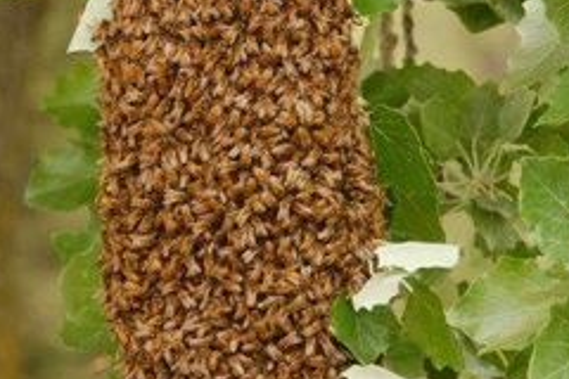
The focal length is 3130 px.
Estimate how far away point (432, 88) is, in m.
1.90
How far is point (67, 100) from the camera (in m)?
1.99
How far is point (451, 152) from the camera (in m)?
1.87
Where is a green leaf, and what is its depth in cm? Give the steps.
Pixel: (406, 174)
Edge pixels: (382, 107), (425, 238)
Apparent span = √((425 − 382)² + (238 − 107)²) = 138 px
Physical span ≈ 7.6 cm
Depth = focal length × physical span ÷ apparent span = 3130 × 7.6 ÷ 138 = 172.4 cm
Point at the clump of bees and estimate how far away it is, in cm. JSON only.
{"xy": [233, 133], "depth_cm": 163.1}
